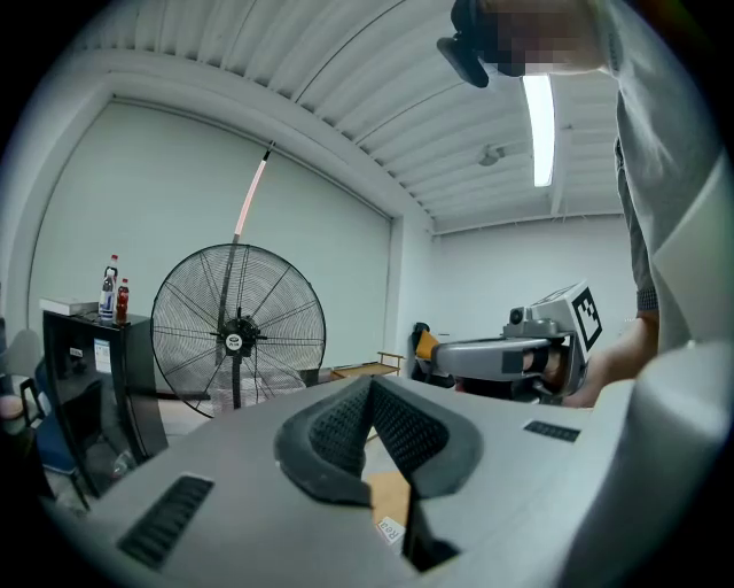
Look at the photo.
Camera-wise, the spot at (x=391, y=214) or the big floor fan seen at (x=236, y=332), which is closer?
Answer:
The big floor fan seen at (x=236, y=332)
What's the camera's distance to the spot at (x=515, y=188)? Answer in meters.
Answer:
Approx. 1.563m
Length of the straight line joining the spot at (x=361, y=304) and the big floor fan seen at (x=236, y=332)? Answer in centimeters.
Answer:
Approx. 131.7cm
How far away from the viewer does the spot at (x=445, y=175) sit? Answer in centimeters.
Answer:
Approx. 170.0cm
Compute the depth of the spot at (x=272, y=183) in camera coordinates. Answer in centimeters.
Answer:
Approx. 117.7cm
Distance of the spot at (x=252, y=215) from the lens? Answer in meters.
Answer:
Approx. 1.090m
